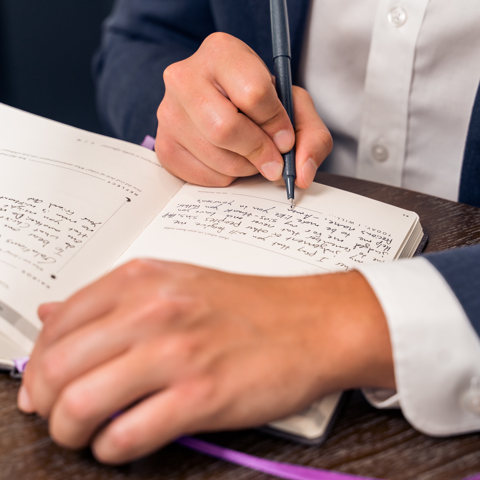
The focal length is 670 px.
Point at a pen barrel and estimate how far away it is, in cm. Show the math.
Position in the image: (289, 107)
Edges: (282, 56), (292, 197)
Span in the image = √((292 - 282)² + (197 - 56)²) = 141 px
Real span ≈ 7.3 cm
Distance from the camera = focal length × real span / span in the image = 670 × 7.3 / 141 = 34.7 cm
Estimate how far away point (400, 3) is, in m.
0.388
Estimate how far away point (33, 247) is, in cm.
29.2
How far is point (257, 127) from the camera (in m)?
0.327
